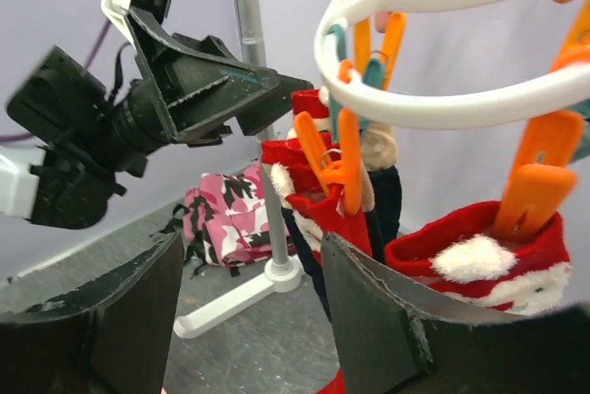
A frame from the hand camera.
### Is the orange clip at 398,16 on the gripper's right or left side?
right

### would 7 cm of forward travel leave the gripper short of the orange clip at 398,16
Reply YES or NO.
YES

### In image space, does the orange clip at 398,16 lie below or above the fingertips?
above

